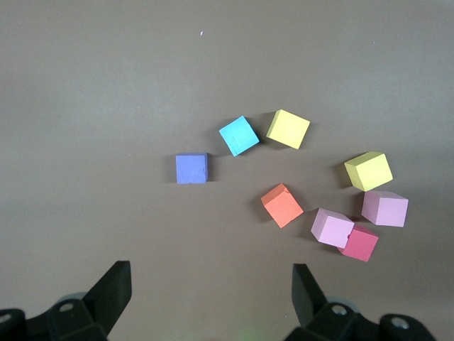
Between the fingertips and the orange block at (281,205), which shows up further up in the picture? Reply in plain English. The orange block at (281,205) is further up in the picture.
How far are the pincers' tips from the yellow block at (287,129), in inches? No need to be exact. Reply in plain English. I estimate 17 inches.
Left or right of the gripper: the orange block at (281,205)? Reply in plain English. right
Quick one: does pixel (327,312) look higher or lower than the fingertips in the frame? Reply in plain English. In the frame, pixel (327,312) appears lower than the fingertips.
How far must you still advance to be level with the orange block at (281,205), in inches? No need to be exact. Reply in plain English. About 16 inches along the axis.
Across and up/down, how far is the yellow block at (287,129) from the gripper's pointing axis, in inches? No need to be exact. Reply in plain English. It's 5 inches right and 5 inches up.
